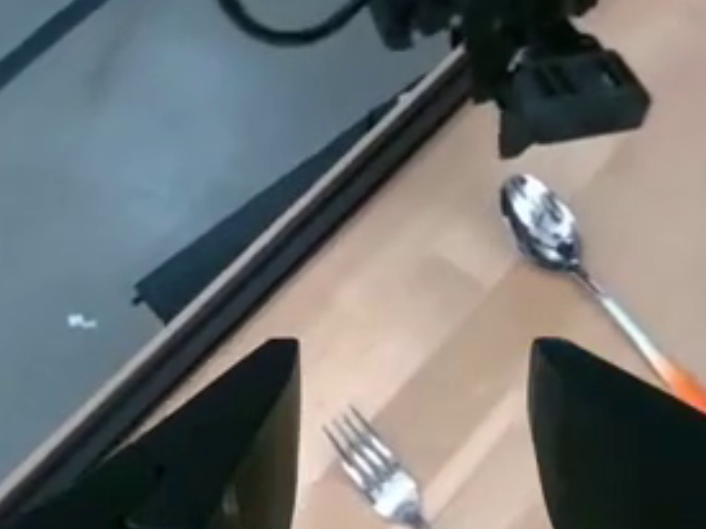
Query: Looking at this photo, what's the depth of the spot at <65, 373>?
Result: 1.54 metres.
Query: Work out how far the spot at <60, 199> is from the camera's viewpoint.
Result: 1.74 metres.
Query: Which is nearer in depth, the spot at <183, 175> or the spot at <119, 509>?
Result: The spot at <119, 509>.
